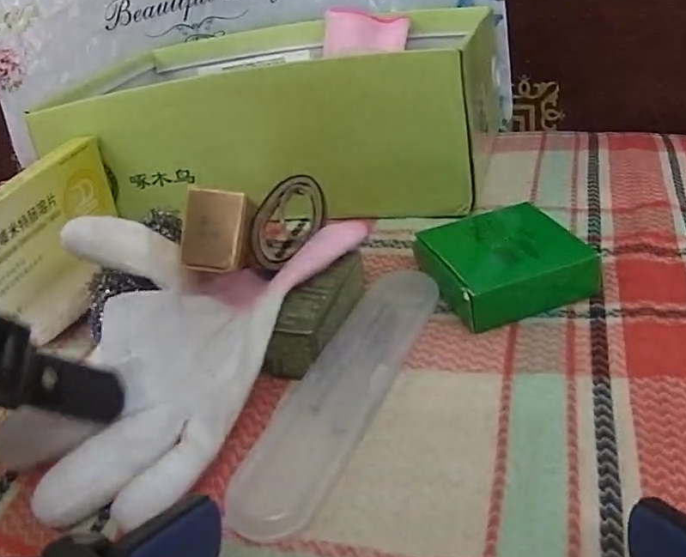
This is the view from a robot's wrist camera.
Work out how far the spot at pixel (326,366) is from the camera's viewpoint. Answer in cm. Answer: 24.1 centimetres
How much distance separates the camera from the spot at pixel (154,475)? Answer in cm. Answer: 18.9 centimetres
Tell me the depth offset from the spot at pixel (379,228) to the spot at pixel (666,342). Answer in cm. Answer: -11.3 centimetres
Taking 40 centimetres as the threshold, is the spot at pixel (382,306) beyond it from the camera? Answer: no
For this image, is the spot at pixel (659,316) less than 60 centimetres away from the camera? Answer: yes
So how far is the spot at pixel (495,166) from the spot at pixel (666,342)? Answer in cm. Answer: 18.9 centimetres
